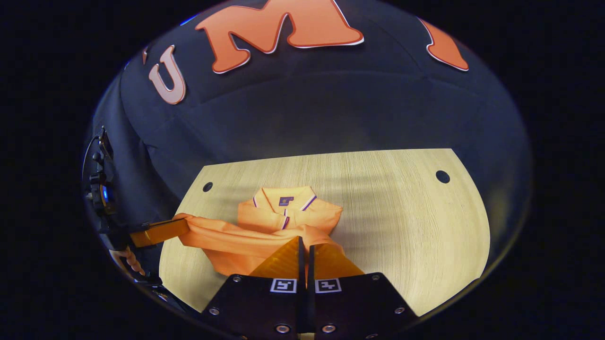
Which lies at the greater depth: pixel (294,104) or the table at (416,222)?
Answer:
Pixel (294,104) is deeper.
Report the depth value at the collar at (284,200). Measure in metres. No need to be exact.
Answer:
0.39m from the camera.
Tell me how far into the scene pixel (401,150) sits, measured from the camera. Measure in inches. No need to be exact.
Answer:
Maybe 17in.
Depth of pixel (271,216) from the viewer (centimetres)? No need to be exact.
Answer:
About 36cm from the camera.
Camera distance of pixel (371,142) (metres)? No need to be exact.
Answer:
I'd say 0.41m.
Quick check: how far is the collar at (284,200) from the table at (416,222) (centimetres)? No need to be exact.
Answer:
They're about 34cm apart.
